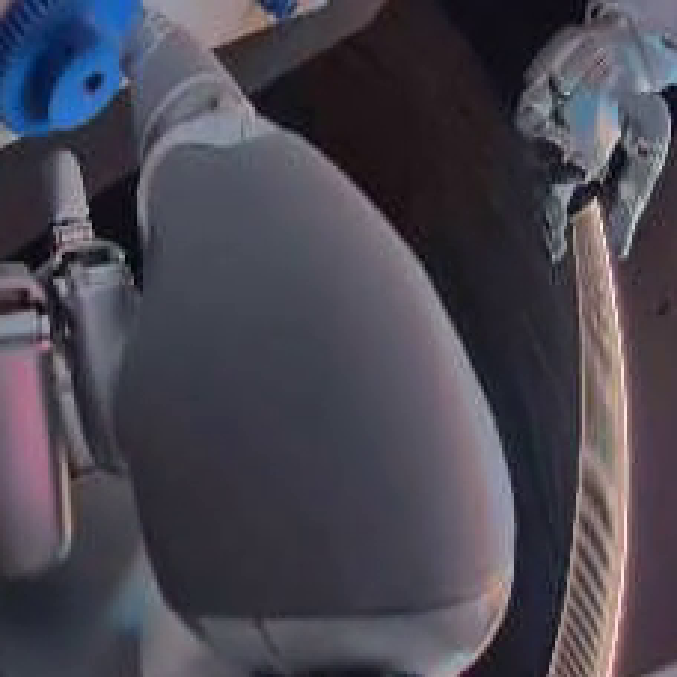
dist point (34, 93) to the gear seen at (63, 40) (mm) ... 19
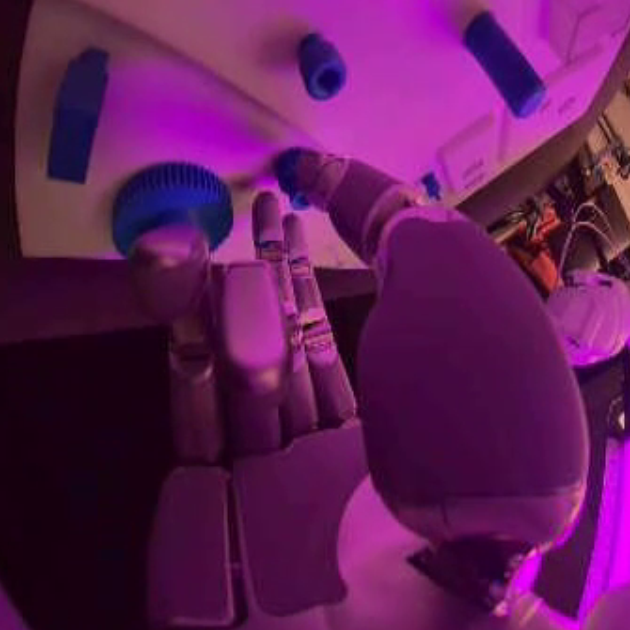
dist point (211, 143) to point (290, 183) (mm) ... 39
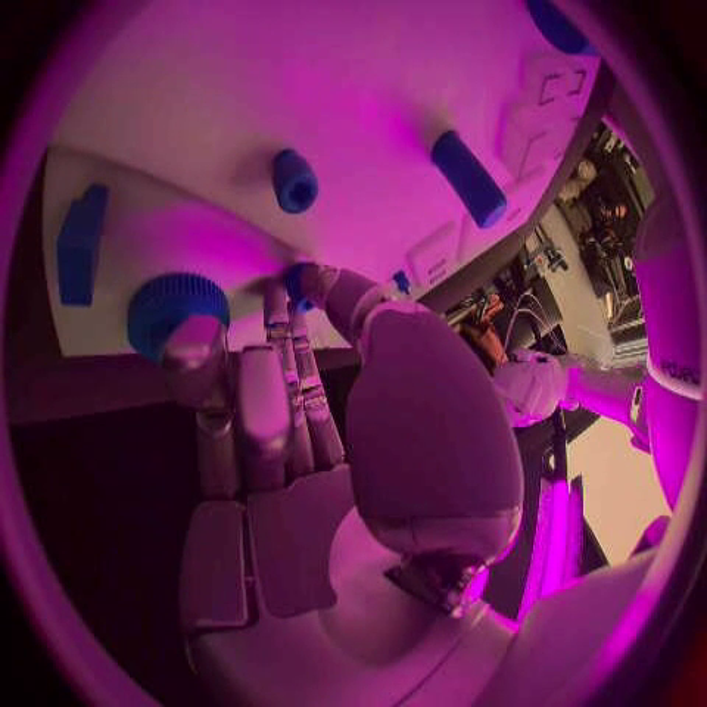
dist point (320, 252) to the ribbed blue round knob seen at (176, 308) (mm) ... 87
